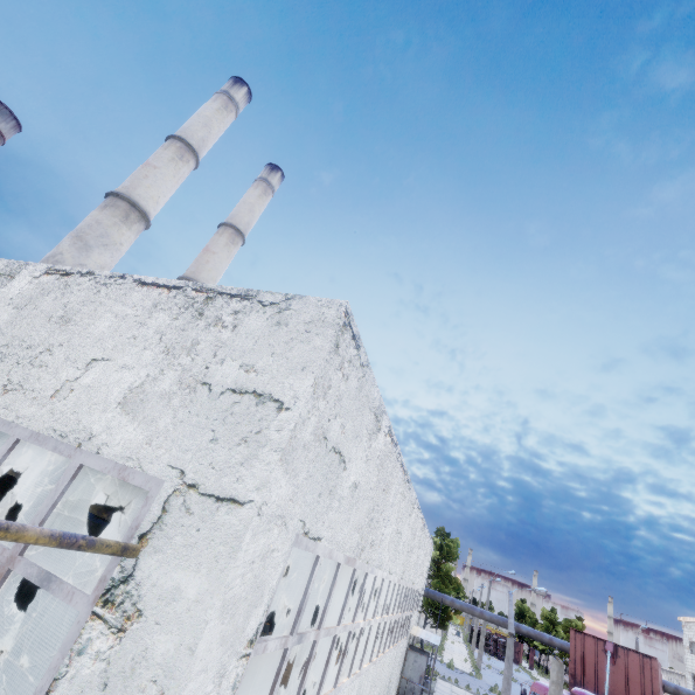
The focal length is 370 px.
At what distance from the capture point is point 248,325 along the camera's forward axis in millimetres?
5196

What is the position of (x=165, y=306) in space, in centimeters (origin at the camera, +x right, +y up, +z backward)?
(-282, 62, -584)

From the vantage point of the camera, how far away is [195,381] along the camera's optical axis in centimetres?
485

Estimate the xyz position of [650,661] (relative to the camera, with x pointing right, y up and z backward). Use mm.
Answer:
(11484, -11947, -13764)

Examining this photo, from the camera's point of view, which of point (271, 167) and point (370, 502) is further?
point (271, 167)

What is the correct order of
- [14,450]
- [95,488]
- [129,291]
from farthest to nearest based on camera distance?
[95,488], [129,291], [14,450]

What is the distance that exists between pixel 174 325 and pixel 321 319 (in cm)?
229

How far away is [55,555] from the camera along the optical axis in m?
9.59

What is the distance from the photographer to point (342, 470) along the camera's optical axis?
588cm

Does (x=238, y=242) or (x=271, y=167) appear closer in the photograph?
(x=238, y=242)

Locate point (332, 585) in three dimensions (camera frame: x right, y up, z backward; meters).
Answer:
(-0.27, -4.23, -6.53)

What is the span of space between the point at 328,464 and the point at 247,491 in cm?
164

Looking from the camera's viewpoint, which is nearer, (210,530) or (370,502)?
(210,530)

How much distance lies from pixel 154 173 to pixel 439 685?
39215mm

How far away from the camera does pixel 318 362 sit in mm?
4561

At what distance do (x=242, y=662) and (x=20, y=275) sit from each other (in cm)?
789

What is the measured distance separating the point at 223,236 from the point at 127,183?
8.17 m

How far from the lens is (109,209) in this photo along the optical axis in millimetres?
21544

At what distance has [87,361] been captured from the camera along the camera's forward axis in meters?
5.55

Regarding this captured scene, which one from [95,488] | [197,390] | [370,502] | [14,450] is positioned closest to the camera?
[197,390]

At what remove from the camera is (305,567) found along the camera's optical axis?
47654 millimetres

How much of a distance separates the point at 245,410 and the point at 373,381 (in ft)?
9.05

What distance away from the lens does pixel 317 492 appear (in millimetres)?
5058
